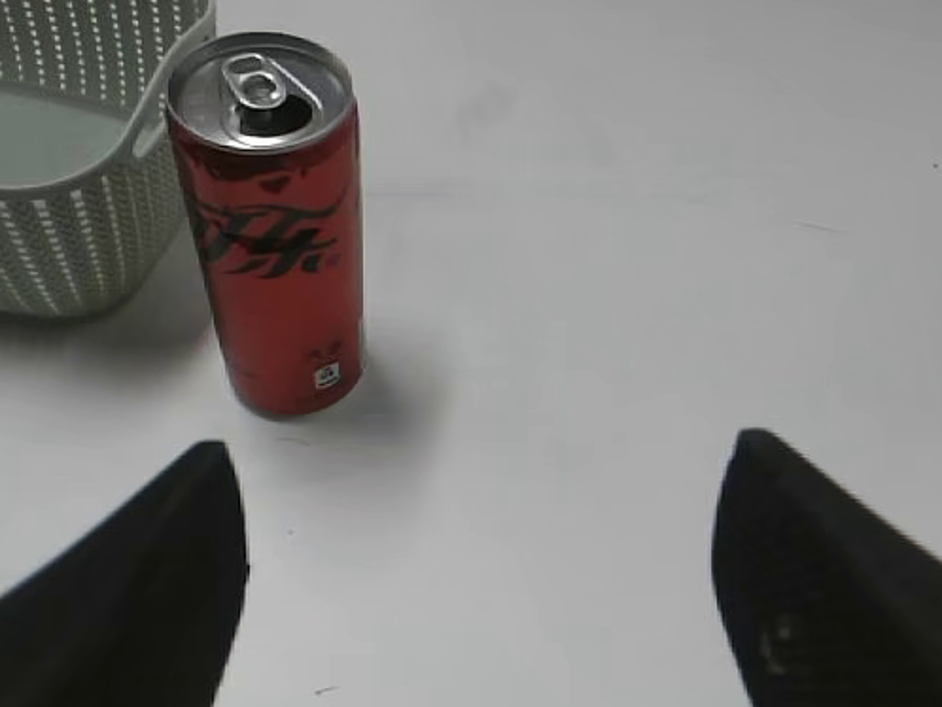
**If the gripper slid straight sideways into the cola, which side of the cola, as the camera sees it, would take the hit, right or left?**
Right.

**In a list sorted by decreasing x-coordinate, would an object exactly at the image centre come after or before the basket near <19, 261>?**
Before.

